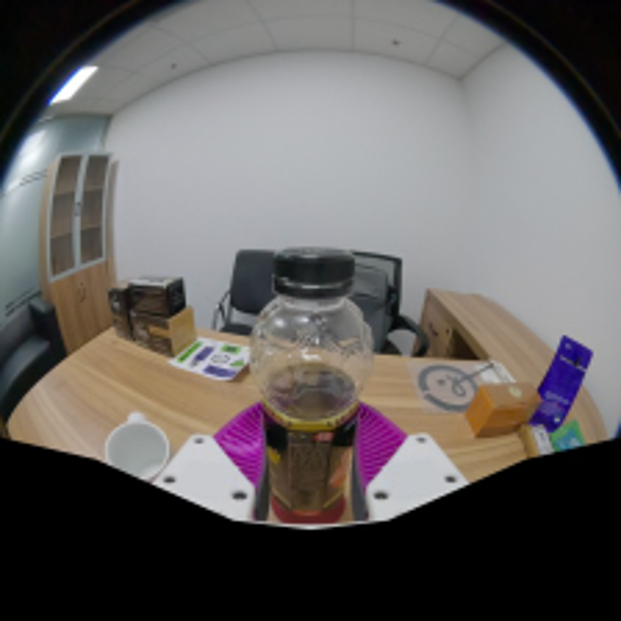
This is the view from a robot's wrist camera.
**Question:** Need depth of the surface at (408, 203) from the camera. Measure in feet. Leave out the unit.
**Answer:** 4.5

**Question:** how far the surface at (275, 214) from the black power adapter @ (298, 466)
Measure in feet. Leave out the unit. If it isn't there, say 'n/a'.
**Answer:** n/a

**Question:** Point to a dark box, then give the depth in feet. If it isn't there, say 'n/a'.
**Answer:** (151, 300), 1.5 ft

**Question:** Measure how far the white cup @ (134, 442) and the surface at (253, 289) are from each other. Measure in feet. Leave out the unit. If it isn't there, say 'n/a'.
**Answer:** 4.2

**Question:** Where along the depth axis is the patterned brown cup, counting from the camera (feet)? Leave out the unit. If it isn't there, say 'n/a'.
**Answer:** n/a

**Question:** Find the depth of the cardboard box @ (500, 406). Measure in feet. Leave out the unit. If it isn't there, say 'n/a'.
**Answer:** 0.9

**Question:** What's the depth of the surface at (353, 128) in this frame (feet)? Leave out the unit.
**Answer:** 4.1

